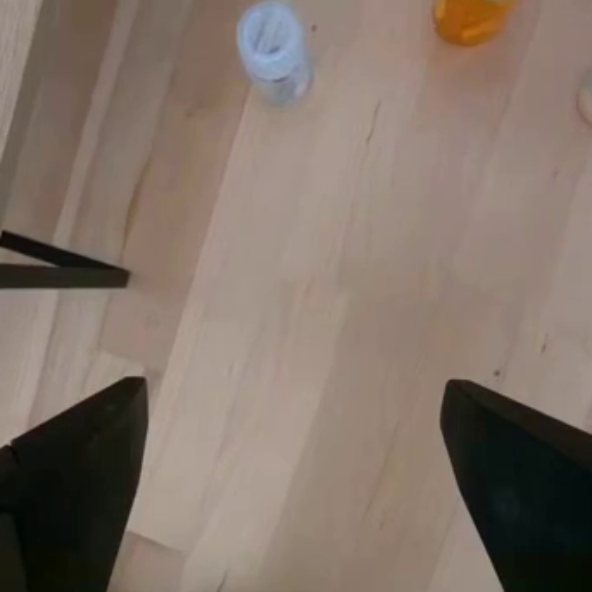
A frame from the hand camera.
fingertip distance (the small white-capped bottle at pixel (268, 28)) (centimetres): 22.1
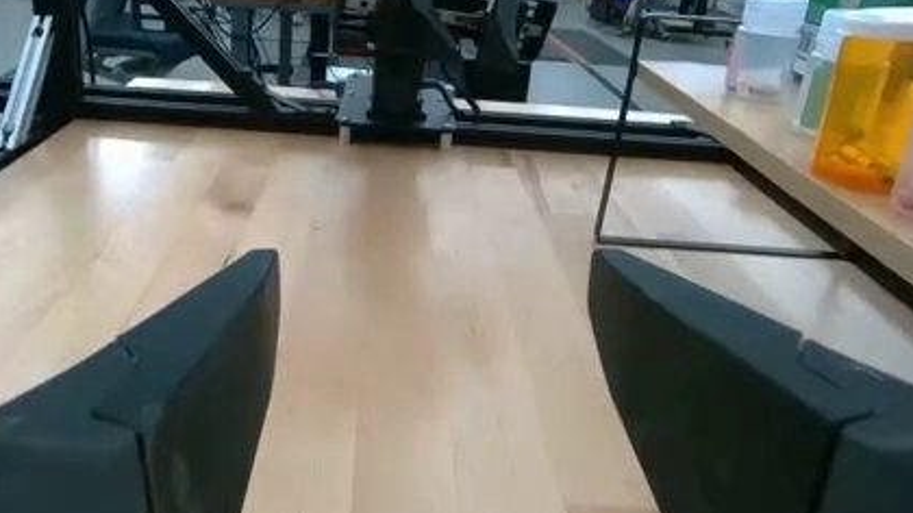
fingertip distance (the white cap at pixel (879, 22)) (centimetres): 24.9
